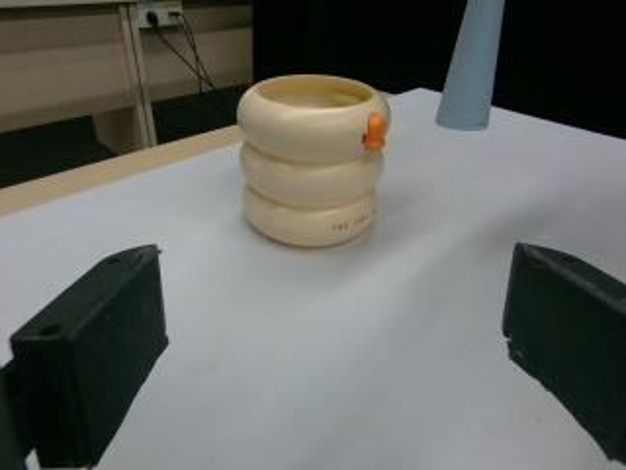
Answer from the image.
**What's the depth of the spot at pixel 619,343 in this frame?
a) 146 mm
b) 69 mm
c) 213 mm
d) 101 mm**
b)

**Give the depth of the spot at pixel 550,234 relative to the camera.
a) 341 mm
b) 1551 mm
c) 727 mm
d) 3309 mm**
a)

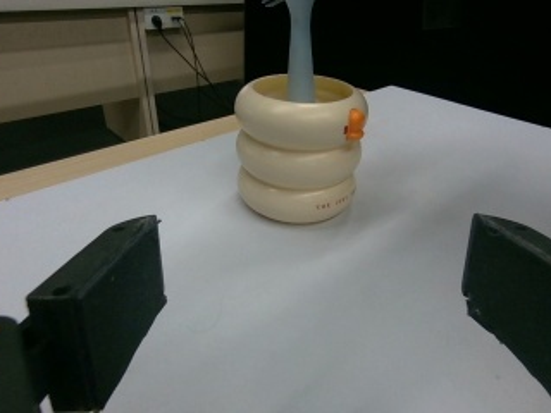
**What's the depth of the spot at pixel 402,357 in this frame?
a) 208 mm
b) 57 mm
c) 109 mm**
a)

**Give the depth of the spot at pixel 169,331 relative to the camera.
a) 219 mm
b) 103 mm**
a)

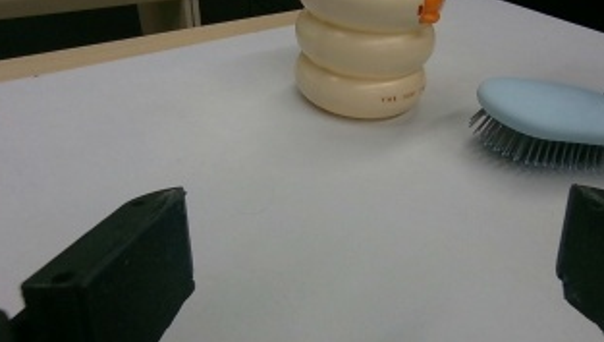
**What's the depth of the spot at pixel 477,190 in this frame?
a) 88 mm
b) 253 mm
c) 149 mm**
b)

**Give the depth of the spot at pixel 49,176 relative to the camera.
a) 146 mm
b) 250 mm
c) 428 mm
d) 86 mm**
b)

